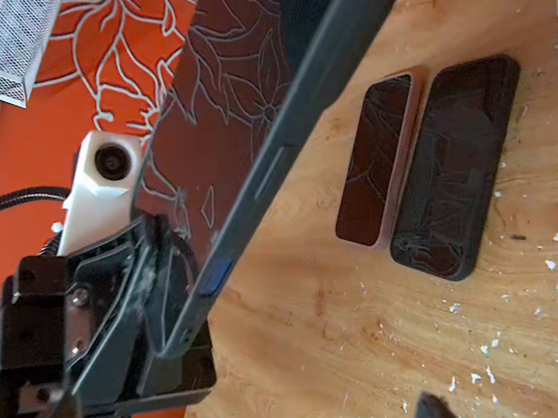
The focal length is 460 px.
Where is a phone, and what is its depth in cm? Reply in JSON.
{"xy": [471, 95], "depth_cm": 33.3}
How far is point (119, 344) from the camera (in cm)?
18.0
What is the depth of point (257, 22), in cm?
12.6
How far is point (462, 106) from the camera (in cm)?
33.9
